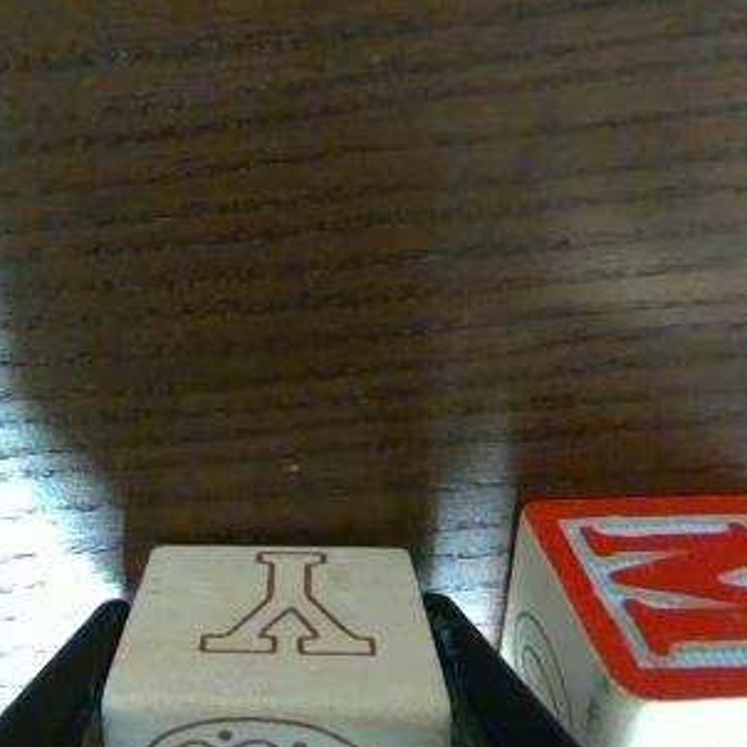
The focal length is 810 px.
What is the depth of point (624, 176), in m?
0.079
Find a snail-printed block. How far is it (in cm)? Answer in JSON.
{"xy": [278, 708], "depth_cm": 7.1}
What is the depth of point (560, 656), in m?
0.083
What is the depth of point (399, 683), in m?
0.074
